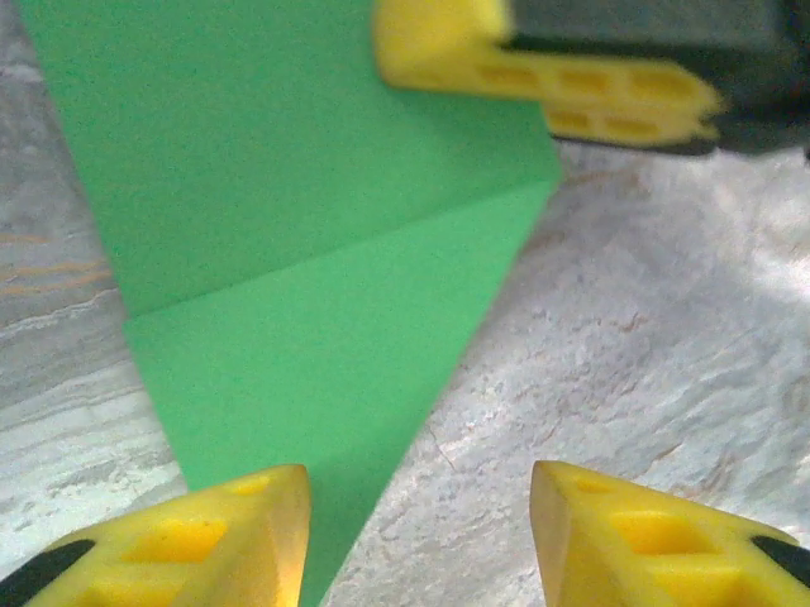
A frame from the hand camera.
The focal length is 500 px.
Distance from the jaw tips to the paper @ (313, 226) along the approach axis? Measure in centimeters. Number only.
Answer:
3.5
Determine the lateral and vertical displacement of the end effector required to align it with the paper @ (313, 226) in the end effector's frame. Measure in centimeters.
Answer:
2.3 left; 4.0 up
